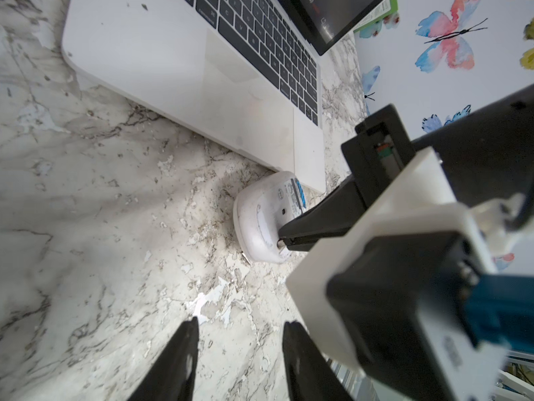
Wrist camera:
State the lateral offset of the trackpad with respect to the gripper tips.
right 0.7 cm
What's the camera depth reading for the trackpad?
21.8 cm
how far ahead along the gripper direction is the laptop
16.3 cm
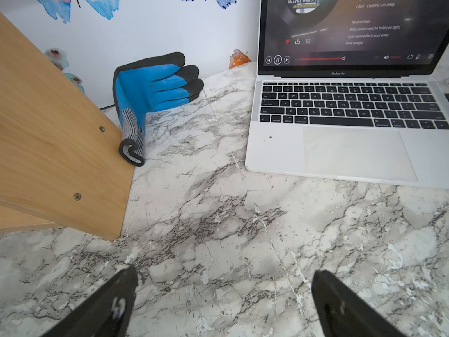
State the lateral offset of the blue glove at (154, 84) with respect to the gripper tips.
left 12.0 cm
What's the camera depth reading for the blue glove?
32.9 cm
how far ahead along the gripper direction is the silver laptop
24.7 cm
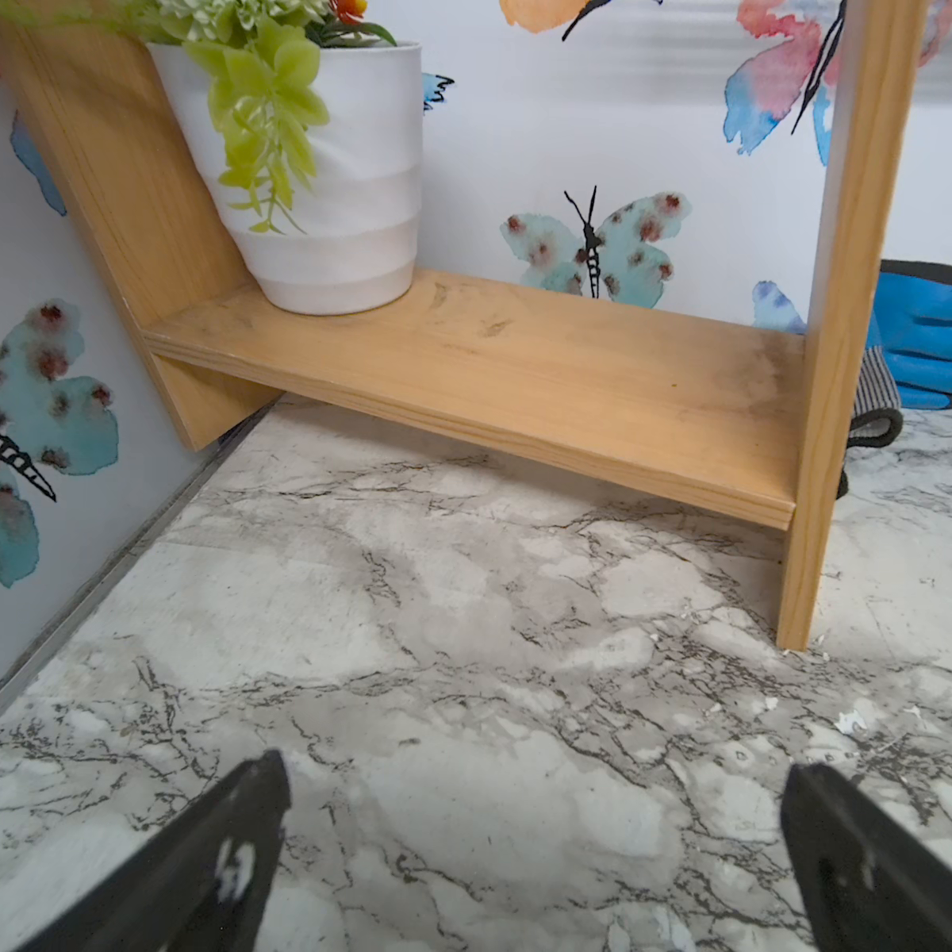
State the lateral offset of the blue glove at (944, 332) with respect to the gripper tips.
right 26.8 cm
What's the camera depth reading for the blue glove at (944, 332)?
34.6 cm
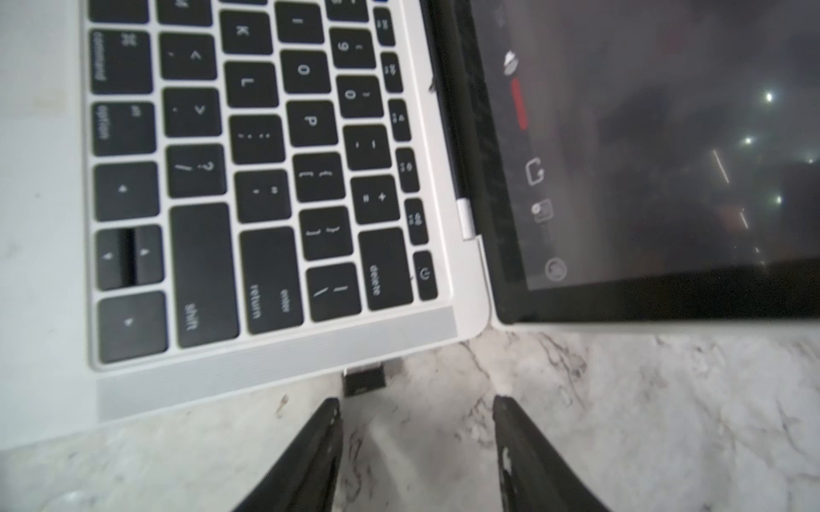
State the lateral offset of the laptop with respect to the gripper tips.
left 3.7 cm
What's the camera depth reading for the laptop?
9.8 cm
